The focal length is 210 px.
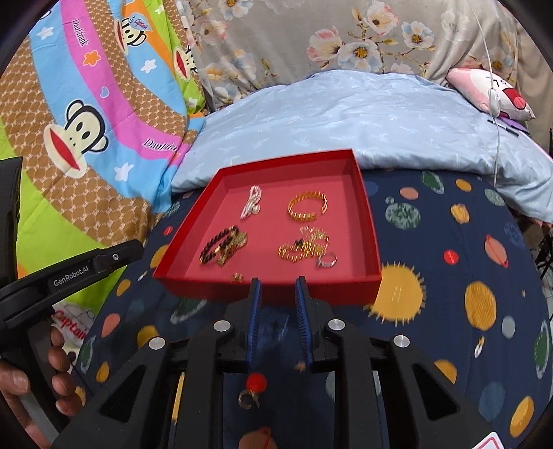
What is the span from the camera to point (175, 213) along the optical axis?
410 mm

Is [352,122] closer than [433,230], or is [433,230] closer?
[433,230]

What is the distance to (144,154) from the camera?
0.476 metres

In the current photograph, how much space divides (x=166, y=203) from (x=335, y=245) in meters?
0.382

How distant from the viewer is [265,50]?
75.7cm

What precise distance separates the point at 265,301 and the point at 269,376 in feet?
0.247

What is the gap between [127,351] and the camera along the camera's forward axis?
199 mm

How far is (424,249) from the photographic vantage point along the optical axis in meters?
0.208

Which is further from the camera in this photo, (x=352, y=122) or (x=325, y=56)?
(x=325, y=56)

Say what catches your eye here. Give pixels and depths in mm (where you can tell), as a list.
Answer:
- light blue quilt [346, 114]: 479 mm
- silver ring [327, 261]
- gold bangle [308, 207]
- red tray [332, 289]: 168 mm
- gold band [234, 246]
- gold chain [304, 247]

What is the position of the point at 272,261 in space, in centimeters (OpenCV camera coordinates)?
(-0.7, 3.5, 25.6)

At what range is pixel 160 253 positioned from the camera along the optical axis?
12.83 inches

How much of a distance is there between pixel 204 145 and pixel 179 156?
0.246 ft

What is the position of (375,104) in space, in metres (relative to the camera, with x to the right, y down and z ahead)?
(0.299, -0.391, 0.520)

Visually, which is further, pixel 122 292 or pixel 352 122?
pixel 352 122

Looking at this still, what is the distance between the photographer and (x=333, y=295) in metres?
0.176

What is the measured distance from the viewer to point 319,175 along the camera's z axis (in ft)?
1.159

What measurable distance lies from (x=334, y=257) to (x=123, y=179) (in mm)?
504
